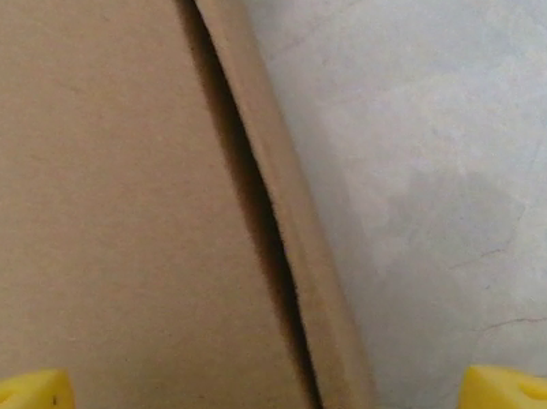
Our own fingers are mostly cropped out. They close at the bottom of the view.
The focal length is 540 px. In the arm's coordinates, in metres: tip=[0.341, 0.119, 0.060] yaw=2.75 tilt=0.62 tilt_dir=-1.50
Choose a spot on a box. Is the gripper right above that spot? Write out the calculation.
Box: pixel (66, 188)
Spot straight below the gripper: (283, 378)
Gap right in the image ≈ -0.047 m
Gap up in the image ≈ 0.039 m
Image right, in the arm's axes = (cos(yaw), sin(yaw)) = (cos(2.75), sin(2.75)) = (-0.924, 0.382)
Image up, in the arm's axes = (-sin(yaw), cos(yaw)) = (-0.382, -0.924)
Move = gap right · image right + gap up · image up = -0.047 · (-0.924, 0.382) + 0.039 · (-0.382, -0.924) = (0.029, -0.054) m
Target = tip + move = (0.341, 0.119) + (0.029, -0.054) = (0.370, 0.065) m
Length of the move = √(0.029² + (-0.054)²) = 0.061 m
Lined up (within 0.02 m)? 0.061 ≥ 0.02, so no
